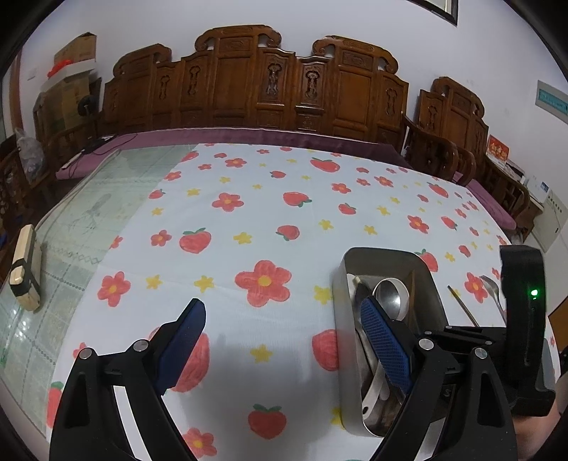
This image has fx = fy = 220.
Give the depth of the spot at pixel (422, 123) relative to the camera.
104.8 centimeters.

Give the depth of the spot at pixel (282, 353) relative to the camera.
20.7 centimeters.

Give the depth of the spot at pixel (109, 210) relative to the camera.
34.8 centimeters.

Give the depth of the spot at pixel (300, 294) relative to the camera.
26.2 centimeters.

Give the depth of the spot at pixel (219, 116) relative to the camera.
109.9 centimeters.

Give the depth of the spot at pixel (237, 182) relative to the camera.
43.8 centimeters.

